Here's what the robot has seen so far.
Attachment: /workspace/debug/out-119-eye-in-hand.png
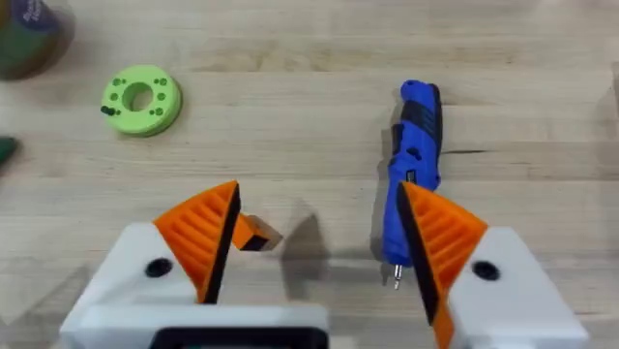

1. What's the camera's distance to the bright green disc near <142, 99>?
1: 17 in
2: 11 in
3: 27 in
1
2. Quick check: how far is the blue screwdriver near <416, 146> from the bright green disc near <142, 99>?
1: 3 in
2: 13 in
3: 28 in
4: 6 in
2
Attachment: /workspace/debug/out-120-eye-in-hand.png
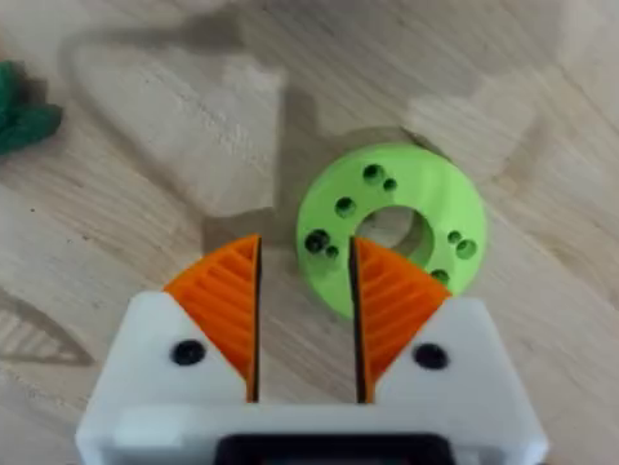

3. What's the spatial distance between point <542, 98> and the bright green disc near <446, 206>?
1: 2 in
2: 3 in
2
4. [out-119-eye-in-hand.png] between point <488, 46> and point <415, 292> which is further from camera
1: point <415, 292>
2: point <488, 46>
2
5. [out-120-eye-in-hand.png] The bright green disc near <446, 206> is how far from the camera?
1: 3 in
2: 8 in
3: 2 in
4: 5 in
2
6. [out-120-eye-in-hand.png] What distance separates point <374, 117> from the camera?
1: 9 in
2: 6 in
1
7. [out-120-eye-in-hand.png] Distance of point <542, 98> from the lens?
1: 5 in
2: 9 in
2
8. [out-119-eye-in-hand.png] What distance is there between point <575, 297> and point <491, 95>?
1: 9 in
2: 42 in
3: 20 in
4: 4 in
1
